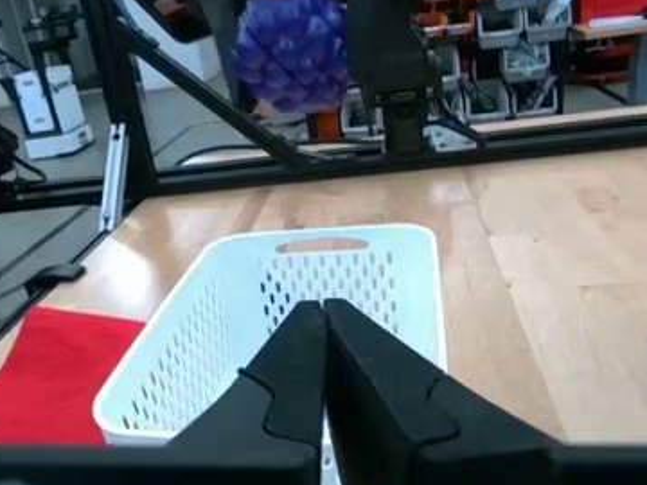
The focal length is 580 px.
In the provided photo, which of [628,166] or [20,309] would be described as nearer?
[20,309]

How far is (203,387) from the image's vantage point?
304mm

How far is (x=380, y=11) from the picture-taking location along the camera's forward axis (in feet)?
0.732

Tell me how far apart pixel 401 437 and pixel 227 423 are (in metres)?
0.018

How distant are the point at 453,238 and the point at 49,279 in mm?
398

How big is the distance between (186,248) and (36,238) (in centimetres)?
273.1

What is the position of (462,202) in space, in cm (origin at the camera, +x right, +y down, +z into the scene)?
(14.3, -4.3, 62.3)

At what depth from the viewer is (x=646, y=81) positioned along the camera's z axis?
2.662 metres

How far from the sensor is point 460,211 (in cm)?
60.4

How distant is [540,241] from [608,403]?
0.675 feet

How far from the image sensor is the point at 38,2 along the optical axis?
396.2 centimetres

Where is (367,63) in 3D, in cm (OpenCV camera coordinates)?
(1.6, -6.8, 22.0)

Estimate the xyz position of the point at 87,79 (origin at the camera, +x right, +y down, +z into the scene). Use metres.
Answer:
(-1.533, -1.053, 3.573)

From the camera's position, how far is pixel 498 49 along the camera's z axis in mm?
2124

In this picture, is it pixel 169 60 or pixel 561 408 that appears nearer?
pixel 561 408

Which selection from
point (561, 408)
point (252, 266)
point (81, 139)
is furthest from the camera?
point (81, 139)

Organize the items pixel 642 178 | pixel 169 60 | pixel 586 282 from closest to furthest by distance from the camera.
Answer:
pixel 586 282, pixel 642 178, pixel 169 60

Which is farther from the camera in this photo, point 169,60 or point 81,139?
point 81,139

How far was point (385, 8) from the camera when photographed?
22.6cm

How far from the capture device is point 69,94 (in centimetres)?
357.4

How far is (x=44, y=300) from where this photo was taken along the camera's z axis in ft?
1.732

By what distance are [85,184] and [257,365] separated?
0.803 m

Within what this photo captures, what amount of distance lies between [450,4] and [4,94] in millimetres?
2850
